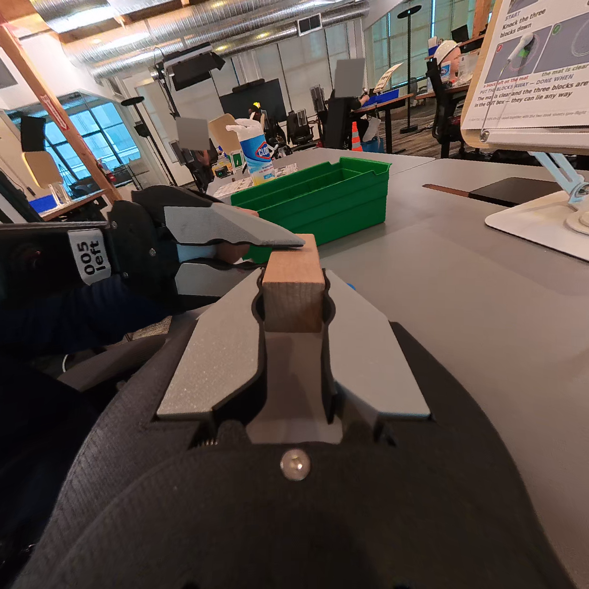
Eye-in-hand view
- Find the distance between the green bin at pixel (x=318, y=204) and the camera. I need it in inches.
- 16.5 in
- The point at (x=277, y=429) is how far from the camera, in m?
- 0.214 m
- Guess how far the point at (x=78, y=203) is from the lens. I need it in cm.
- 194.4 cm
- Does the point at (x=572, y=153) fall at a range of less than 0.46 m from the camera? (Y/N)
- Y
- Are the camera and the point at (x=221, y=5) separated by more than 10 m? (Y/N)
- N
